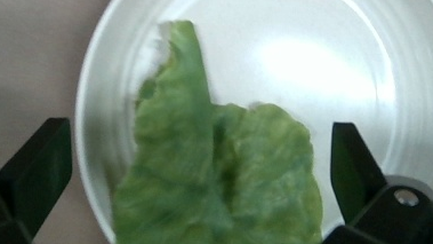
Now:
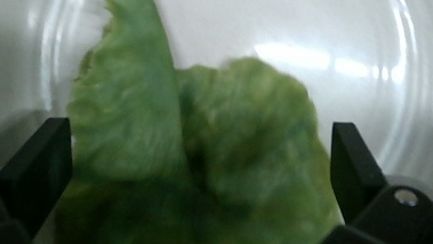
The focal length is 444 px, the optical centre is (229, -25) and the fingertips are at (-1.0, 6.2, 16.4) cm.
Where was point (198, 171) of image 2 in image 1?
[221, 185]
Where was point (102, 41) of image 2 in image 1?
[163, 73]
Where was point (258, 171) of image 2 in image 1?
[264, 192]
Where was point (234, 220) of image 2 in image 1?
[244, 228]
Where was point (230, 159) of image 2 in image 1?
[245, 180]
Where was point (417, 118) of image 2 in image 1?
[408, 137]
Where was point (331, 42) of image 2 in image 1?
[341, 85]
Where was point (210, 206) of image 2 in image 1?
[227, 214]
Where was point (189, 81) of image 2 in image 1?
[223, 115]
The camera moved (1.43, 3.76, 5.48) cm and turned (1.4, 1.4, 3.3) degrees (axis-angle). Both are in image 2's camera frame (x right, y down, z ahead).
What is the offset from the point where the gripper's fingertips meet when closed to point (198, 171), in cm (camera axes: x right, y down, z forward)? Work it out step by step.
In image 1: (221, 185)
Lens distortion: small
Without the rotation = (221, 185) rotated by (-1.4, -1.4, -3.3) degrees = (223, 199)
Shift in y = 199 − 171 = 28 px
Pixels from centre = 199 − (-25) = 224 px
Depth = (focal length × move down − pixels from centre × move ahead) / shift = (444 × 3.76 − 224 × 5.48) / 28 = (1669.44 − 1227.52) / 28 = 441.92 / 28 = 15.8 cm
Right of the camera = (x − centre x) × depth / focal length = (198 − 229) × 15.8 / 444 = -1.1 cm
Down from the camera = (y − centre y) × depth / focal length = (171 − (-25)) × 15.8 / 444 = 7.0 cm
Offset = (right, down, depth) − fingertips = (-1.1, 7.0, 15.8) − (-1.0, 6.2, 16.4) = (-0.1, 0.8, -0.6) cm
Would closing now pinch that exact spot? yes
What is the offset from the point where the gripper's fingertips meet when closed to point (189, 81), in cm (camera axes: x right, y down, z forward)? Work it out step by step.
In image 1: (223, 115)
Lens distortion: small
Without the rotation = (223, 115) rotated by (-1.4, -1.4, -3.3) degrees = (221, 128)
Shift in y = 128 − 81 = 47 px
Pixels from centre = 128 − (-25) = 153 px
Depth = (focal length × move down − pixels from centre × move ahead) / shift = (444 × 3.76 − 153 × 5.48) / 47 = (1669.44 − 838.44) / 47 = 831 / 47 = 17.7 cm
Right of the camera = (x − centre x) × depth / focal length = (189 − 229) × 17.7 / 444 = -1.6 cm
Down from the camera = (y − centre y) × depth / focal length = (81 − (-25)) × 17.7 / 444 = 4.2 cm
Offset = (right, down, depth) − fingertips = (-1.6, 4.2, 17.7) − (-1.0, 6.2, 16.4) = (-0.6, -2.0, 1.3) cm
Would closing now pinch that exact spot? no
